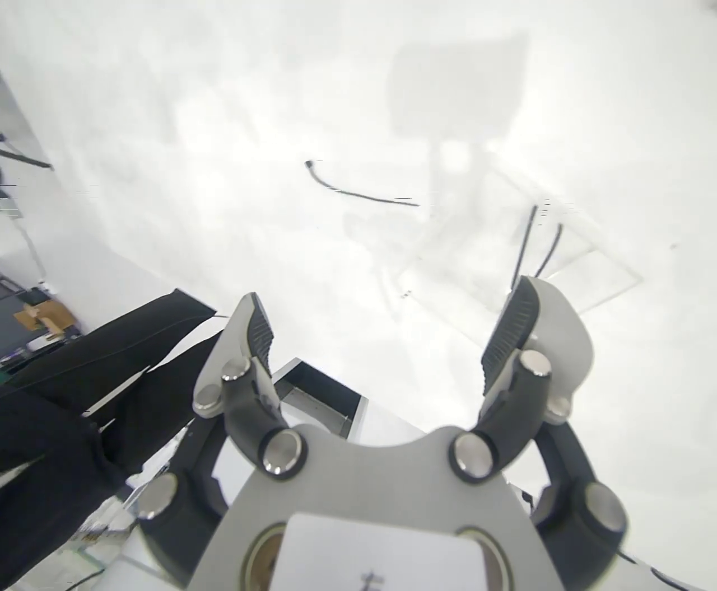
Seen from the camera, point (601, 275) lies at a depth of 6 inches.
Relative to the camera, point (338, 345) is deeper than point (231, 354) by 9 inches.
The depth of point (277, 192) exceeds that of point (648, 228) by 3 inches.
Looking at point (291, 205) and point (605, 293), what sits nearer the lens is point (605, 293).
